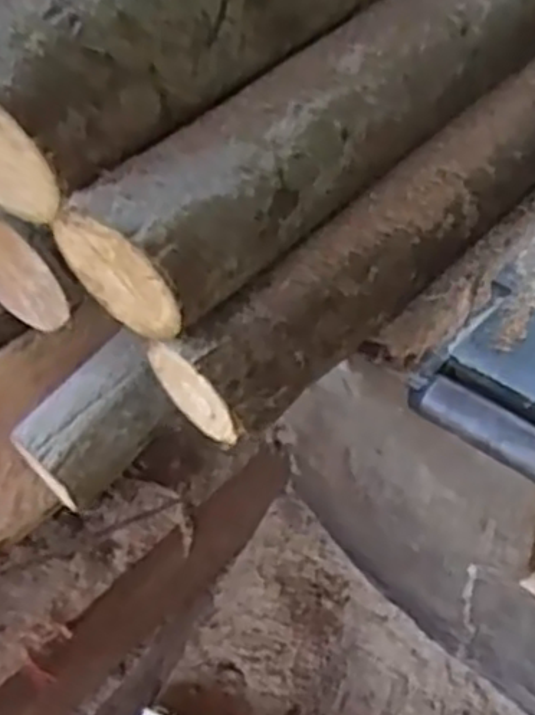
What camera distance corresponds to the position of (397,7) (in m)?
1.039

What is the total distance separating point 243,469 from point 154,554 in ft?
0.590

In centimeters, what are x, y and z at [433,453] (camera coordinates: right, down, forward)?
(20.8, 12.1, 111.6)

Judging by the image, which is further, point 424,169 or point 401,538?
point 401,538

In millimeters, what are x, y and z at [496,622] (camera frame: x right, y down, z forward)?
(323, 373, 1250)

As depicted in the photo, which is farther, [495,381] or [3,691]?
[3,691]

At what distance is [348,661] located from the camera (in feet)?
4.788

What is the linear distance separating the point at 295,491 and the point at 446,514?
348 millimetres

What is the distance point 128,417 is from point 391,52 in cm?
51.5

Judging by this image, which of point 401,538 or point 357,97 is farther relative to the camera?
point 401,538

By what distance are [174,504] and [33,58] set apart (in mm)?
706

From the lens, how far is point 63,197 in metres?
0.840

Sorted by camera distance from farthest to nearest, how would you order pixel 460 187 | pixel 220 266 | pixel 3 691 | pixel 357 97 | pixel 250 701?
pixel 250 701
pixel 3 691
pixel 460 187
pixel 357 97
pixel 220 266

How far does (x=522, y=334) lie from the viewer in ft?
2.987

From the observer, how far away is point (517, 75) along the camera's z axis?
44.76 inches

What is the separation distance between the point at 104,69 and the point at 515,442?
51.1 centimetres

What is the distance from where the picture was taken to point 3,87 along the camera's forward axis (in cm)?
76.8

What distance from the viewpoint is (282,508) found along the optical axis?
4.816 feet

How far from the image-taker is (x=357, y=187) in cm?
99.3

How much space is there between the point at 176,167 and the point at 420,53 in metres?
0.353

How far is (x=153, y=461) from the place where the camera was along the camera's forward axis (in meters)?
1.344

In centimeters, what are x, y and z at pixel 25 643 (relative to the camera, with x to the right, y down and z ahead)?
(-31.9, 37.8, 121.4)

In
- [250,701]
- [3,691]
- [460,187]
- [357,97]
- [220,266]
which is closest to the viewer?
[220,266]
